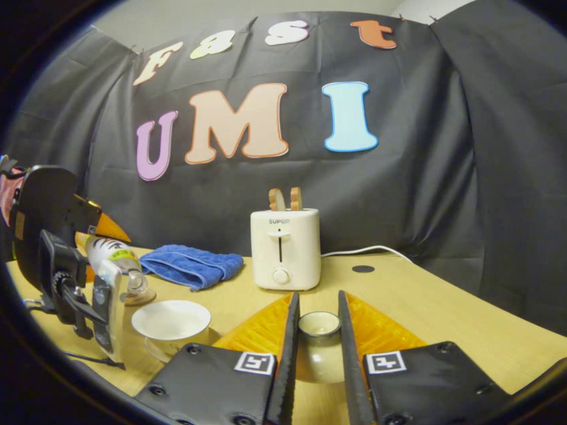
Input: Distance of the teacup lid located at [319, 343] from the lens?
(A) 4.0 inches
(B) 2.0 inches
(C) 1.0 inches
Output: A
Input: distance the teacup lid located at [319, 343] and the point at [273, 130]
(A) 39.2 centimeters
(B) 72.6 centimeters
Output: B
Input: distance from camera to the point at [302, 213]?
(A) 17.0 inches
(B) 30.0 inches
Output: A
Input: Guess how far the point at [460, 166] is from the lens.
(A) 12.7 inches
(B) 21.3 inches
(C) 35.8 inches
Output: B
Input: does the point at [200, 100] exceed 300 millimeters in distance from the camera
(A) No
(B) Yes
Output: B
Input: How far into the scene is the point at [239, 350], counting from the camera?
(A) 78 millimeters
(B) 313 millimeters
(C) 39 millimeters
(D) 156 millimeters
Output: A
